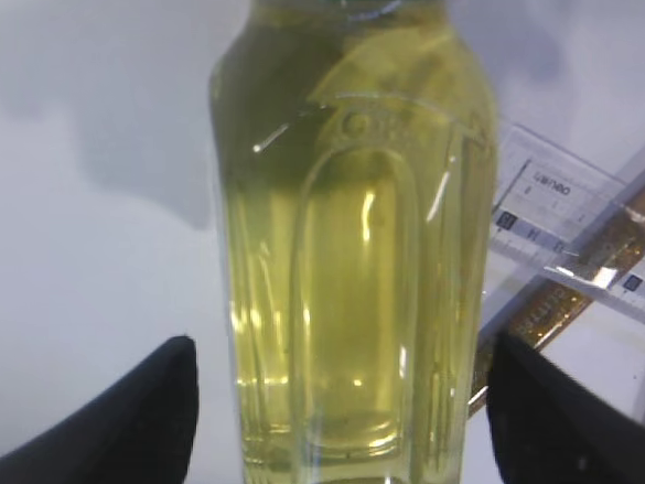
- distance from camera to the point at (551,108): 16 centimetres
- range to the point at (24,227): 16 centimetres
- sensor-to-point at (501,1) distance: 15 centimetres
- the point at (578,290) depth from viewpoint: 18 centimetres
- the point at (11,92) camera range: 15 centimetres
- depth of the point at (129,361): 18 centimetres
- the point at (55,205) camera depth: 16 centimetres
